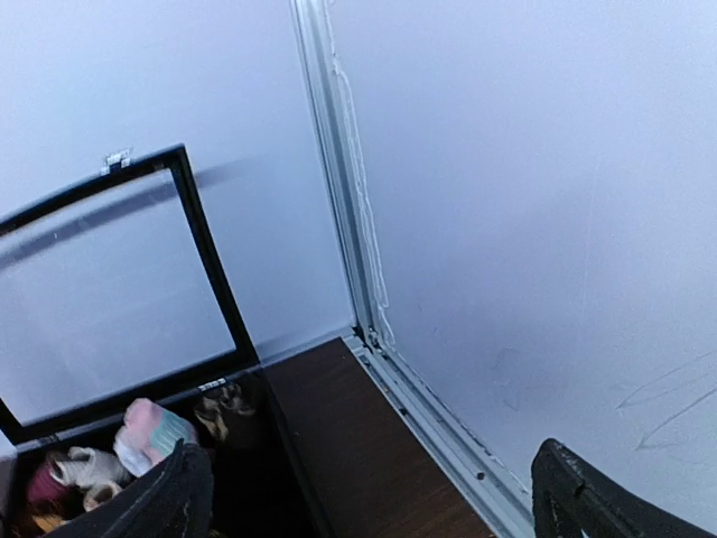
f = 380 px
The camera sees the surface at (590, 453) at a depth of 22.9 cm.
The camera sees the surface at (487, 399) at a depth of 34.2 cm.
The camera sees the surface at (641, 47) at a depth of 11.6 cm.
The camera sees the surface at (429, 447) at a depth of 35.6 cm.
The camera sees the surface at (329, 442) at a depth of 37.8 cm.
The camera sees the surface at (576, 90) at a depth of 15.8 cm.
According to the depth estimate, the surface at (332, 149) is 42.6 cm from the camera.
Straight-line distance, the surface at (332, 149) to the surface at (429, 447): 34.5 cm.
